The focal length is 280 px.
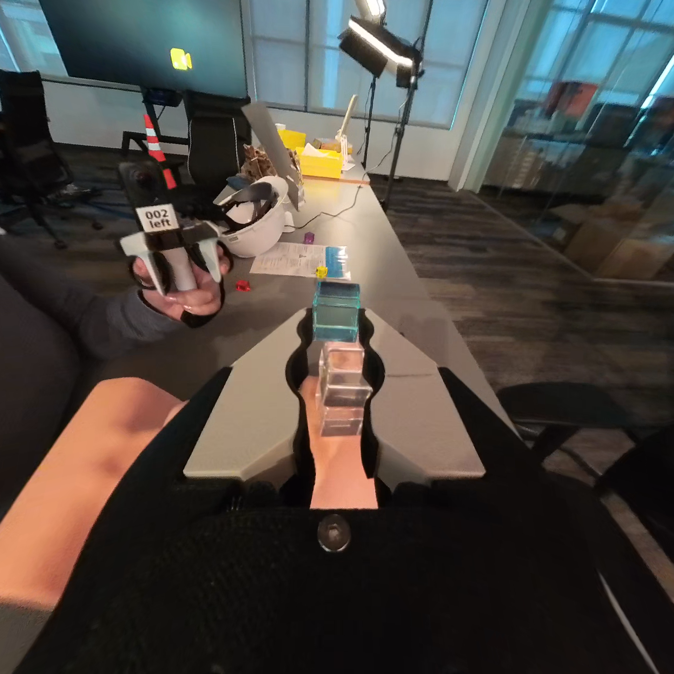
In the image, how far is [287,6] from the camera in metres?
3.476

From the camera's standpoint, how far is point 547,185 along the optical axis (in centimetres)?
433.6

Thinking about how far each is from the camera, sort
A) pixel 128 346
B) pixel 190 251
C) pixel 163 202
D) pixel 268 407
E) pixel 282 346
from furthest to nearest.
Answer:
pixel 128 346, pixel 163 202, pixel 190 251, pixel 282 346, pixel 268 407

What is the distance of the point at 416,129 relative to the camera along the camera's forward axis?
4345 millimetres

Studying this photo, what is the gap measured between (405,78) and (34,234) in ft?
9.346

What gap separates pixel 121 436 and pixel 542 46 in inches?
229.56

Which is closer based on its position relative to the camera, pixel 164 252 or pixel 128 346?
pixel 164 252

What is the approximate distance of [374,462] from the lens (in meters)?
0.073

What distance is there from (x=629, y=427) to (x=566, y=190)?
5069 millimetres

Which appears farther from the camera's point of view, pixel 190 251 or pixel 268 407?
pixel 190 251

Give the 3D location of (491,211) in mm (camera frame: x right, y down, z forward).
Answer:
(2154, -1744, 3930)

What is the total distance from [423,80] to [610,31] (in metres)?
2.221

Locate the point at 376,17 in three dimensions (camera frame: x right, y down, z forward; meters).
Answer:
(0.285, -2.288, 2.022)

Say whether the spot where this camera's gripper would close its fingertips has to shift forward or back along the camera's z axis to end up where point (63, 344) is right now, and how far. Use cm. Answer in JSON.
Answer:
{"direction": "forward", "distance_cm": 27.1}

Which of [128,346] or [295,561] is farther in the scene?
[128,346]

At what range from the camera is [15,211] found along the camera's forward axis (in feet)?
6.877

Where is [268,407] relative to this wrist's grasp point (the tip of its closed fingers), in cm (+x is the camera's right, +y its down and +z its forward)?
(-1.9, 3.4, -7.3)

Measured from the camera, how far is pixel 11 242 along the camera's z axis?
402mm

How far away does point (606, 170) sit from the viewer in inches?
148.98

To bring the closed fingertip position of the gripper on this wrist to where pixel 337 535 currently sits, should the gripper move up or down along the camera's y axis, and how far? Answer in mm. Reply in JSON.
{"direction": "down", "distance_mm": 51}

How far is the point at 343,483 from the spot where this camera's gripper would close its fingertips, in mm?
303

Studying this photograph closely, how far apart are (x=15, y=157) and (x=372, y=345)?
284.2 centimetres

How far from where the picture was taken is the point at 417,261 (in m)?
2.497

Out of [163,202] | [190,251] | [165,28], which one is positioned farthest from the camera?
[165,28]

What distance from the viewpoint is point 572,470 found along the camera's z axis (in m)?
1.195

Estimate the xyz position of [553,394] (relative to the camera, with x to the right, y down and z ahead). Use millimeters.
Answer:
(410, 108, 536)

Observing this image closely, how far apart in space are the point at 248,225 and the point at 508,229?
144.40 inches
